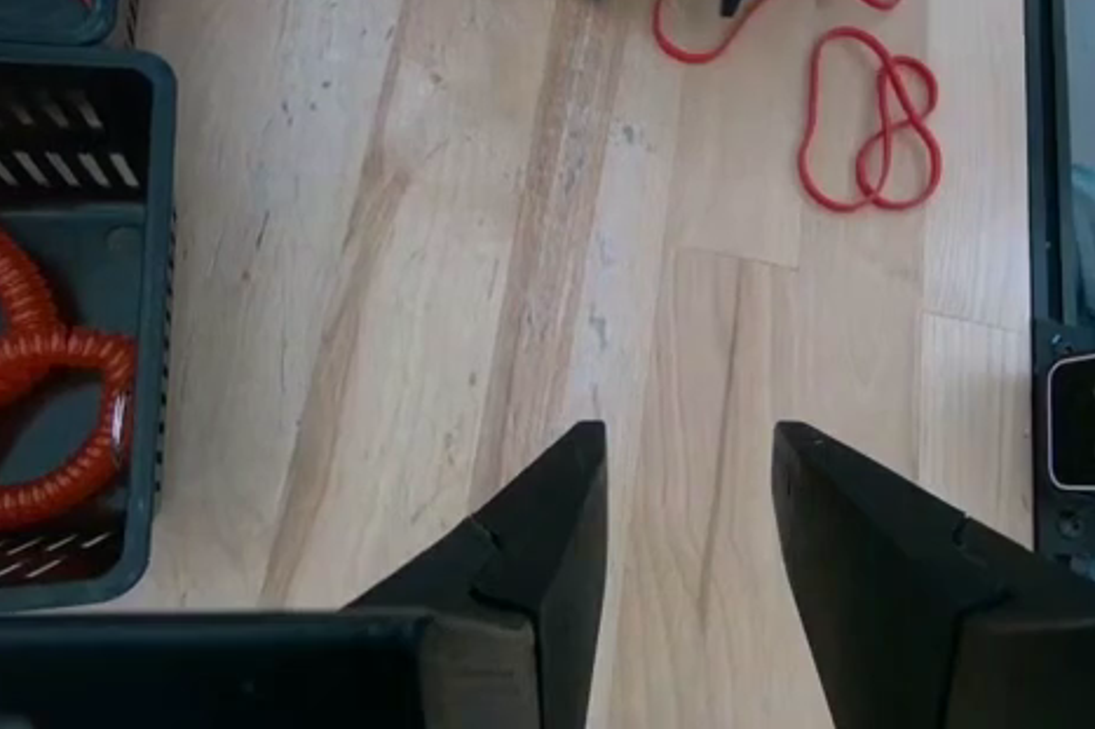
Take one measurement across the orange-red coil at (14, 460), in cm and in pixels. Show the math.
Real size ≈ 4.5 cm
Endpoints: (10, 529), (22, 333)
Apparent size = √((22 - 10)² + (529 - 333)²) = 196 px
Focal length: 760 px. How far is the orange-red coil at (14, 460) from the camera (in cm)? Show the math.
Distance = focal length · real size / apparent size = 760 · 4.5 / 196 = 17.4 cm
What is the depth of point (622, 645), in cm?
21.0
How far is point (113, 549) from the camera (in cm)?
15.4
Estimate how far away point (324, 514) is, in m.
0.199
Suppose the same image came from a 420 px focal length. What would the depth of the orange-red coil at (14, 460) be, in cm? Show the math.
Distance = focal length · real size / apparent size = 420 · 4.5 / 196 = 9.6 cm
